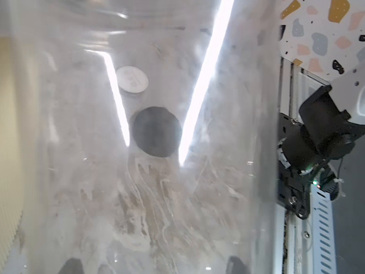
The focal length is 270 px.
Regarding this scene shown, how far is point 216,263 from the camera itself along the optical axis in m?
0.242

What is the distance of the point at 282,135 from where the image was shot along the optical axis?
539 mm

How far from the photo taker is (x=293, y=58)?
2.319 ft

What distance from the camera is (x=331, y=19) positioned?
623 millimetres

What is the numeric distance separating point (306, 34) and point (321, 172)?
0.316m

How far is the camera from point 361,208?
21.19 inches

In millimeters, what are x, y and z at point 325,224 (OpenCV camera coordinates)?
(238, 136, 487)

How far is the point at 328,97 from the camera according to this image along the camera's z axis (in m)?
0.421

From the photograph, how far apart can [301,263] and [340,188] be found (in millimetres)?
191

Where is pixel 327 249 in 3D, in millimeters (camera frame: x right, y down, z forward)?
(225, 165, 459)

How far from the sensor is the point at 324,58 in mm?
685

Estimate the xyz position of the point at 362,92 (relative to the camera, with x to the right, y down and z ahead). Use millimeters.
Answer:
(237, -58, 381)

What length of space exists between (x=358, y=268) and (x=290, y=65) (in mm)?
447

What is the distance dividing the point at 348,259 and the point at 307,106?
23.8 centimetres

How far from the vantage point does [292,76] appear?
0.695 m

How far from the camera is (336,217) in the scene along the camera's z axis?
0.503m
